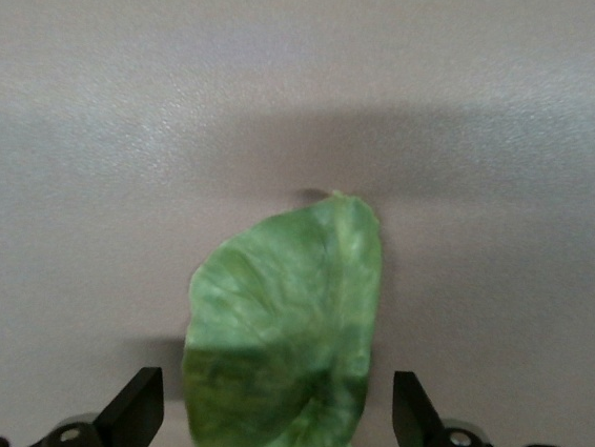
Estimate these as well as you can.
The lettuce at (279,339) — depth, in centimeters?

13.6 cm.

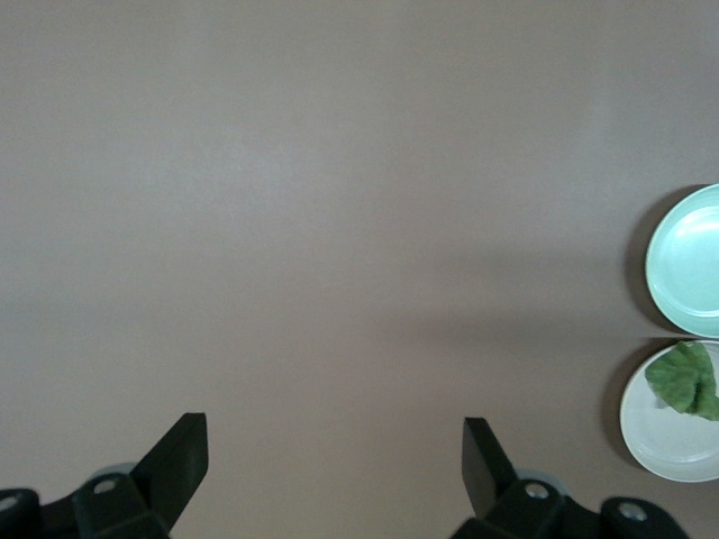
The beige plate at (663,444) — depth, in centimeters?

59.3 cm.

